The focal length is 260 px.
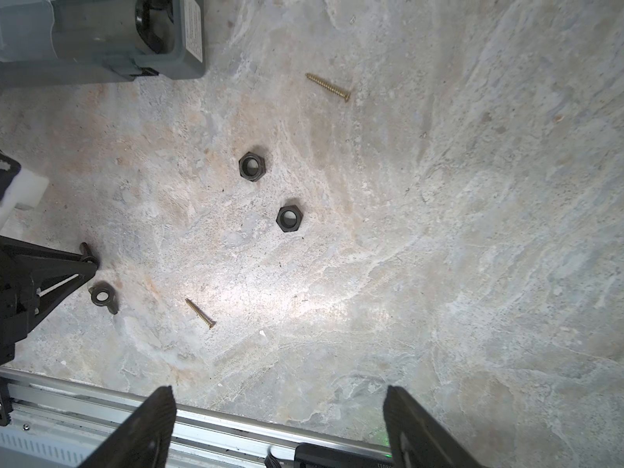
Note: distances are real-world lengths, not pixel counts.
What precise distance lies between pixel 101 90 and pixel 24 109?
96 millimetres

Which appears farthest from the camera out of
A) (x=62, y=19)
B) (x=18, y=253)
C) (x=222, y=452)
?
(x=222, y=452)

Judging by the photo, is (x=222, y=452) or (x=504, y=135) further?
(x=222, y=452)

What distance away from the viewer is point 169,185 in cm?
24.2

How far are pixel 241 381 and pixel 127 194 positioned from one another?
0.721 ft

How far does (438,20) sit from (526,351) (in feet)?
0.83

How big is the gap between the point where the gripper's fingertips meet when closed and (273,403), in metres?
0.22

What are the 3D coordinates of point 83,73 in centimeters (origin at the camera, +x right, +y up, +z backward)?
(-19.0, 12.5, -20.3)

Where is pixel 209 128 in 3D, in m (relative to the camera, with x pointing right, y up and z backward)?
(-0.093, 0.087, -0.231)

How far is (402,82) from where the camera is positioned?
8.48 inches

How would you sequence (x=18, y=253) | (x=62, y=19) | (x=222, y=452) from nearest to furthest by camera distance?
1. (x=18, y=253)
2. (x=62, y=19)
3. (x=222, y=452)

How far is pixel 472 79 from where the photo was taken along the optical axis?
212 millimetres

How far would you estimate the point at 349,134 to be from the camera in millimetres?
223

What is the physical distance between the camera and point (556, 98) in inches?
8.30

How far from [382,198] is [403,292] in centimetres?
7.9

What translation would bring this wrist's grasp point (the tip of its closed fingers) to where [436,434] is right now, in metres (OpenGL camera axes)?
(0.045, 0.008, 0.020)

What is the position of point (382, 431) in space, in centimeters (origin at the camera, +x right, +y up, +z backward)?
(7.0, -18.7, -26.5)

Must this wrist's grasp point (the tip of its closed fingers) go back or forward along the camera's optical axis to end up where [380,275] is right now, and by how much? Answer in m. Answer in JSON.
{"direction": "forward", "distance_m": 0.151}

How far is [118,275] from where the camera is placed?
0.26 metres

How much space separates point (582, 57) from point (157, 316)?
1.311 ft

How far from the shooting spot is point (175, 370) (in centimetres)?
27.6

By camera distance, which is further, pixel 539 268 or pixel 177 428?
pixel 177 428

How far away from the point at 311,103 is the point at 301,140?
2.7cm

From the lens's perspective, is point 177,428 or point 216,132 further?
point 177,428

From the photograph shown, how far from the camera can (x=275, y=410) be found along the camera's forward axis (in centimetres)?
27.3

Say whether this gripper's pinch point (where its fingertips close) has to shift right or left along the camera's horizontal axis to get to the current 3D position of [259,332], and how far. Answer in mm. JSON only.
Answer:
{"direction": "left", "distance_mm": 42}

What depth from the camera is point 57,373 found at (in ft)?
0.96
